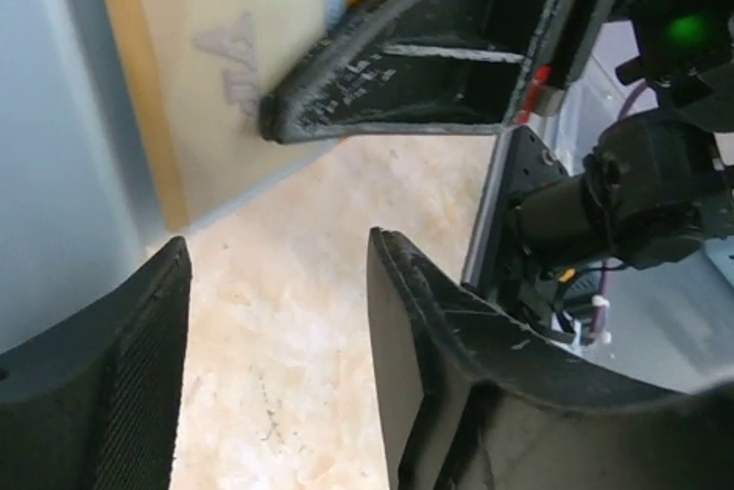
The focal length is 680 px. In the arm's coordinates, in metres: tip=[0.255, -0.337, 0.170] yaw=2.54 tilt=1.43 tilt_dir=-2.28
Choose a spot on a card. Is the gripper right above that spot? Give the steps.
Card: pixel (218, 5)
Where the gripper would land: (43, 371)
Gap right in the image: about -0.030 m (as if seen from straight overhead; perspective puts the point's pixel right of the landing spot)
Gap up in the image: about 0.044 m
Image right, in the arm's axes = (cos(yaw), sin(yaw)) = (cos(2.54), sin(2.54)) = (-0.824, 0.566)
Image up, in the arm's axes = (-sin(yaw), cos(yaw)) = (-0.566, -0.824)
Move = gap right * image right + gap up * image up = -0.030 * (-0.824, 0.566) + 0.044 * (-0.566, -0.824) = (0.000, -0.053) m
Goal = tip + move = (0.255, -0.337) + (0.000, -0.053) = (0.255, -0.390) m
Distance to move = sqrt(0.000^2 + (-0.053)^2) = 0.053 m
Lined up (within 0.02 m)? 0.053 >= 0.02, so no
